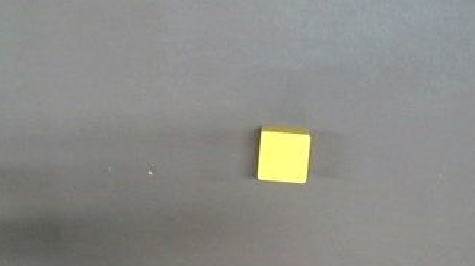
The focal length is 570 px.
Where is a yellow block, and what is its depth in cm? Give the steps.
Pixel: (283, 156)
Edge pixels: (281, 181), (286, 129)
Size in the image = √((286 − 281)² + (181 − 129)²) = 52 px
True size ≈ 5.3 cm
Distance from the camera = focal length × true size ÷ size in the image = 570 × 5.3 ÷ 52 = 58.1 cm
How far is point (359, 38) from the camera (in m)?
0.58
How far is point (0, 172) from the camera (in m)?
0.63
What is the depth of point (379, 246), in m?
0.62
